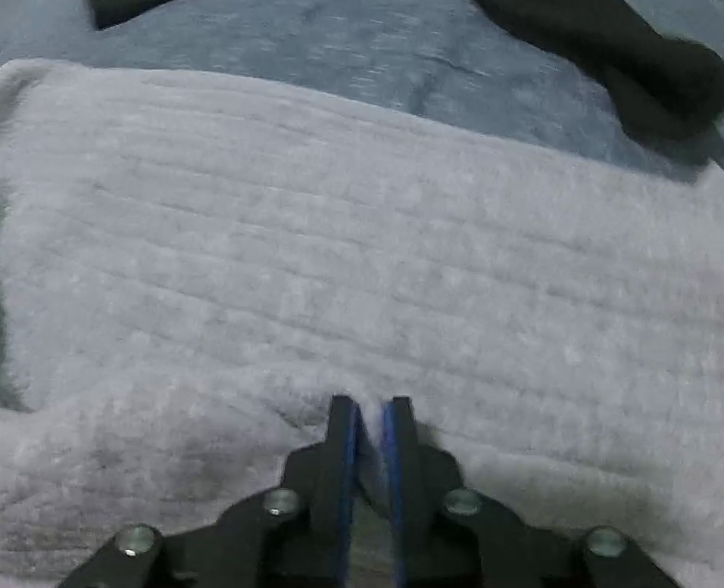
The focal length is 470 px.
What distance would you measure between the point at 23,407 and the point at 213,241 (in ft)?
0.345

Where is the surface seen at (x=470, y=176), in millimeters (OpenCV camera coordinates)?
(46, -50, 190)

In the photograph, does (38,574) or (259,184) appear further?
(259,184)

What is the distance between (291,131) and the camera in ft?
0.680

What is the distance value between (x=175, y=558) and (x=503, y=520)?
5.9cm

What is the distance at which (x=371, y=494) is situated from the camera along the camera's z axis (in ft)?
0.396

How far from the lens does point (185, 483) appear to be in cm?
12.4

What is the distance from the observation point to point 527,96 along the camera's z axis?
24.5cm

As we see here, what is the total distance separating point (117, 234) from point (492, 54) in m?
0.247

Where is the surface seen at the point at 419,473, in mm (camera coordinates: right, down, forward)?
(12, 38, 94)

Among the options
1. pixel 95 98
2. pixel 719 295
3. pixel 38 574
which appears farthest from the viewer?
pixel 95 98

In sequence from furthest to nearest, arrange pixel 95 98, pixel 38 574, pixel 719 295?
pixel 95 98, pixel 719 295, pixel 38 574

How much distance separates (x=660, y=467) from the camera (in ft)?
0.398

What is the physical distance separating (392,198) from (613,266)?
0.303 feet

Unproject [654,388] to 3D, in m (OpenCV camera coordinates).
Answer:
(0.101, 0.033, 0.136)

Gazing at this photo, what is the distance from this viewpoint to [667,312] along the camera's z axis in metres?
0.149

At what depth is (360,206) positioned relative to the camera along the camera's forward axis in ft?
0.602

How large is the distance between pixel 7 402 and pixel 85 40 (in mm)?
337

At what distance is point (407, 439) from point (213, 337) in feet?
0.271

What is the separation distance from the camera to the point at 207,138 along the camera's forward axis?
8.11 inches

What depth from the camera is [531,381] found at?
14.2cm

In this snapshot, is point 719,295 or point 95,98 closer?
point 719,295

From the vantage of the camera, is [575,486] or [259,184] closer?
[575,486]
